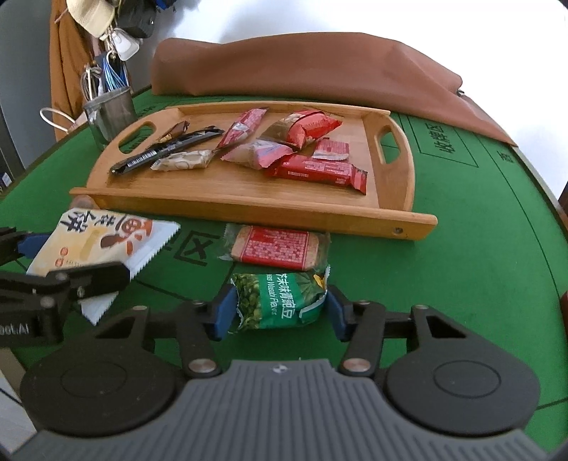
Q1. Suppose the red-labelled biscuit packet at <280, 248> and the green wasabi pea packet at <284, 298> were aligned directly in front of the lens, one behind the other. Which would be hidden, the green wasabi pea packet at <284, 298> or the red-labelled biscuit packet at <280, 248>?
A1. the red-labelled biscuit packet

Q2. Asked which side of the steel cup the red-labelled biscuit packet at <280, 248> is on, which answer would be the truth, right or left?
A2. right

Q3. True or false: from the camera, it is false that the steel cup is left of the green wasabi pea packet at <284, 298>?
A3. false

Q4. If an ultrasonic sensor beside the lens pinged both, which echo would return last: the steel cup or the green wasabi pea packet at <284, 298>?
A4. the steel cup

